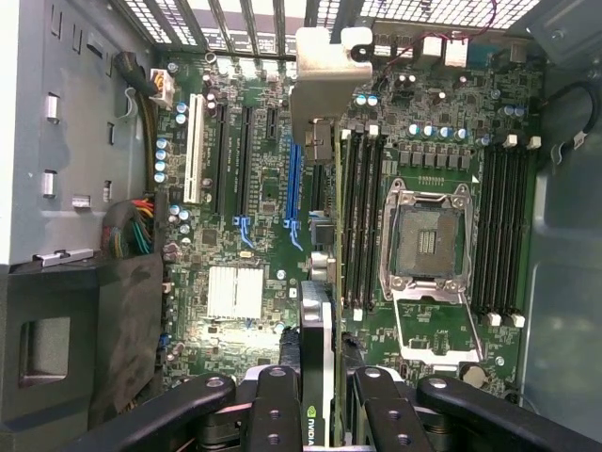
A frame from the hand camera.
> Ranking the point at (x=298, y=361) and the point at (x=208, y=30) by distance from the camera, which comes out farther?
the point at (x=208, y=30)
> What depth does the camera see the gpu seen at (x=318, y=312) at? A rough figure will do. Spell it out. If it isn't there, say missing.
fourteen centimetres
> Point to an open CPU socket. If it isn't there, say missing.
(x=429, y=245)
